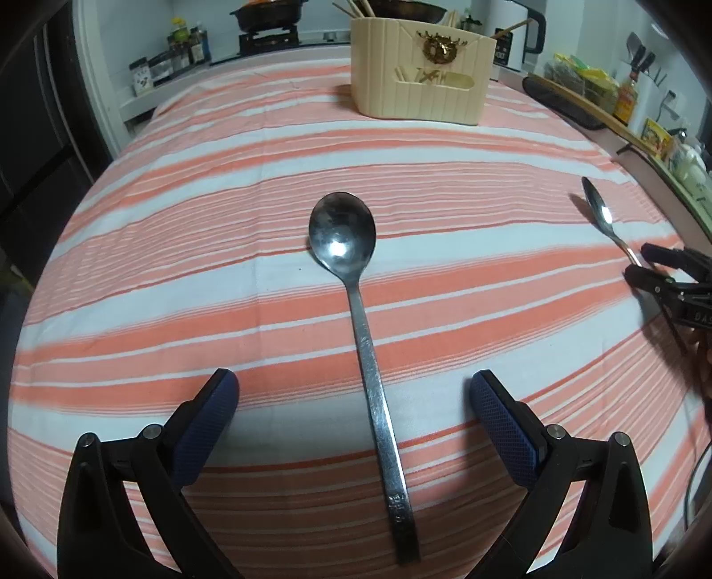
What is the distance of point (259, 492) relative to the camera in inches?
3.22

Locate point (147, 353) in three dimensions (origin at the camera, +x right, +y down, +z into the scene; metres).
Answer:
(-0.108, 0.031, 0.112)

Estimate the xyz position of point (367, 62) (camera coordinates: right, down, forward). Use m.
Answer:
(0.015, -0.243, 0.212)

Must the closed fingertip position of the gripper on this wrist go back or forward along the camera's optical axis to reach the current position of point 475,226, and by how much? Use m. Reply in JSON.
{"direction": "forward", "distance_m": 0.032}

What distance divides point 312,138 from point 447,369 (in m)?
0.231

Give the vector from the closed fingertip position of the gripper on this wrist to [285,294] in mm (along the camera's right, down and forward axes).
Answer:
(-33, -35, 2)

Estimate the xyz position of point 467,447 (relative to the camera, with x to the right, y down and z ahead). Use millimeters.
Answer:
(47, 62, 92)

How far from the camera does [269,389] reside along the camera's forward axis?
10.7 centimetres

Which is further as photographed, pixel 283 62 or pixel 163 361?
pixel 283 62

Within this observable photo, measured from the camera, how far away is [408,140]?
0.227 metres

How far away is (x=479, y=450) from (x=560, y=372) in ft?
0.201

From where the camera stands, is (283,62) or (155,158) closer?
(155,158)

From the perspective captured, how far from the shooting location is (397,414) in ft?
0.333

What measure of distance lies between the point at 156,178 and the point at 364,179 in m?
0.210

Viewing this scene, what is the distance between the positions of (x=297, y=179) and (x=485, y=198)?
142 millimetres

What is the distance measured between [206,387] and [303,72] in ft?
1.969

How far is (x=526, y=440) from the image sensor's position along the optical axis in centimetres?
6.0

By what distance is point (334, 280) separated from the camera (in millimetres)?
138

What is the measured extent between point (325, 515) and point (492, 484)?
68mm

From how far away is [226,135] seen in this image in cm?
24.8

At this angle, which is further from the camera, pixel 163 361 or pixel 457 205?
pixel 457 205

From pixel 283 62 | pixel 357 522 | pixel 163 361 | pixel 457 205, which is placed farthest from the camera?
pixel 283 62

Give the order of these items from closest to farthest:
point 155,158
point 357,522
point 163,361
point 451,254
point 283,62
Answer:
1. point 357,522
2. point 163,361
3. point 451,254
4. point 155,158
5. point 283,62

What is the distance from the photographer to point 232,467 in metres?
0.087

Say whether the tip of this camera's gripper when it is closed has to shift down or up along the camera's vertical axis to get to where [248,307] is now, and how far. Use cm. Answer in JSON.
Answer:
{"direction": "up", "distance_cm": 2.8}

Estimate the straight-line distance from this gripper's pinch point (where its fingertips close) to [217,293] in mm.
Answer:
80

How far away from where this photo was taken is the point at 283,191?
0.181 meters
